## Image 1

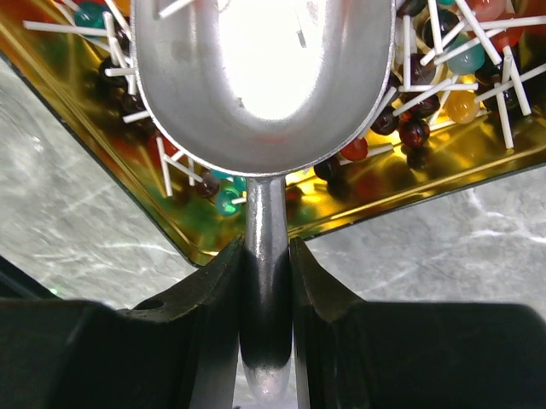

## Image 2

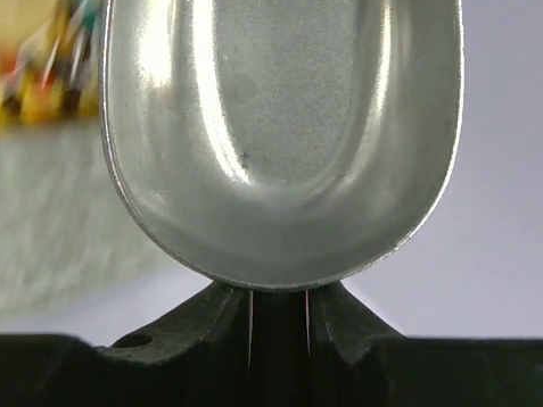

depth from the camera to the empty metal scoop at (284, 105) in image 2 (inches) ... 4.9
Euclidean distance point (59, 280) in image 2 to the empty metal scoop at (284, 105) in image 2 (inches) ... 18.5
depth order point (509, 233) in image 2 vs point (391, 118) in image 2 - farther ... point (509, 233) in image 2
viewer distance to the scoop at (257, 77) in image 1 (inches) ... 4.8
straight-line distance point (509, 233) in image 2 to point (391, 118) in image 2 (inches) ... 19.6
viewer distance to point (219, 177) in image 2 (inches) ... 4.8
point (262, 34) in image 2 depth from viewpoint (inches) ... 4.8
